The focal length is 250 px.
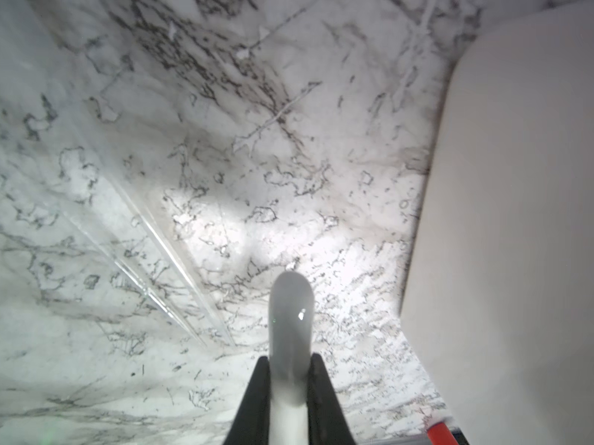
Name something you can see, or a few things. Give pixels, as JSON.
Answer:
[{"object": "white pestle", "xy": [291, 328]}]

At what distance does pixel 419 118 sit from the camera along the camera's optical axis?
0.128 metres

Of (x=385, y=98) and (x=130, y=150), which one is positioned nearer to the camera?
(x=130, y=150)

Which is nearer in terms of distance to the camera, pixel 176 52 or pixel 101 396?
pixel 176 52

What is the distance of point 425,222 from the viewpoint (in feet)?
0.488

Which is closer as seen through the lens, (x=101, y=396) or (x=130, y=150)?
(x=130, y=150)

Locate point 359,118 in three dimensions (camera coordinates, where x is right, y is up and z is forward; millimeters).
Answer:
(29, 45, 119)

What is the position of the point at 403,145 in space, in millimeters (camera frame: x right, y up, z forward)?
(54, 37, 132)

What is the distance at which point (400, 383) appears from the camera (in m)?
0.260

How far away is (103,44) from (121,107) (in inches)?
0.71

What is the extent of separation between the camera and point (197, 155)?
0.105 m

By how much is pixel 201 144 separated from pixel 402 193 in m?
0.110

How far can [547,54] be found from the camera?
3.36 inches

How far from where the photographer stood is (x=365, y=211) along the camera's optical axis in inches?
5.67

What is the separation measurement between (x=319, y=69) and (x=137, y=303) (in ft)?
0.462

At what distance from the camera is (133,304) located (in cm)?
12.9

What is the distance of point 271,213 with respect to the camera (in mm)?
128

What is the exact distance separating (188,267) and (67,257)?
5.3 centimetres
